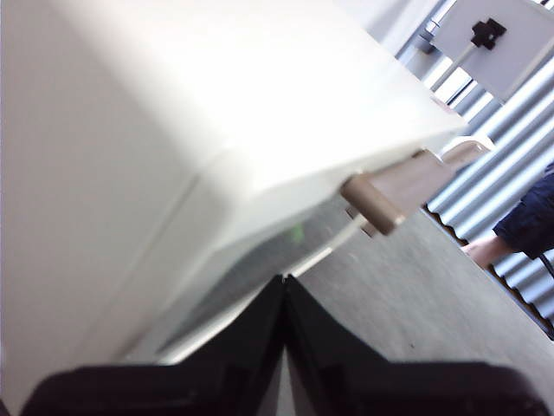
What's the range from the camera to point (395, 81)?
I'd estimate 29.0 cm.

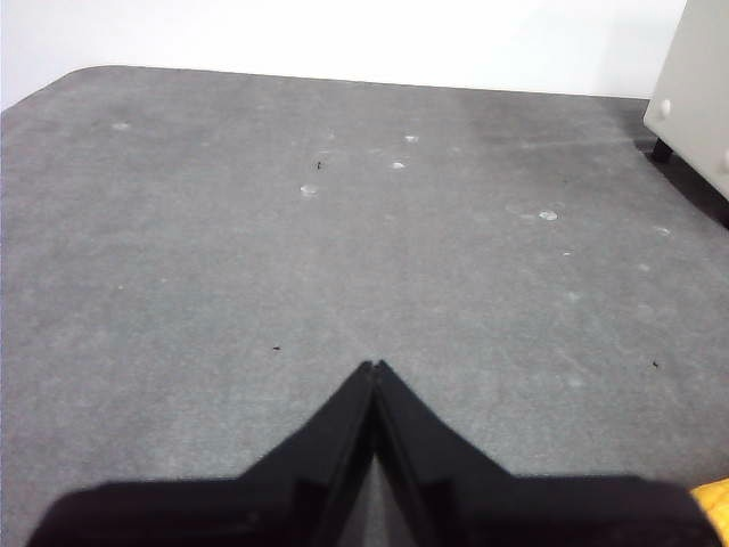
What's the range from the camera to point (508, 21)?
I'd estimate 67.1 cm.

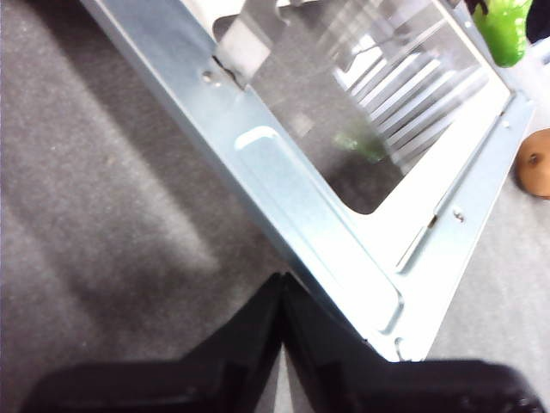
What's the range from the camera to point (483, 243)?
I'd estimate 27.2 cm.

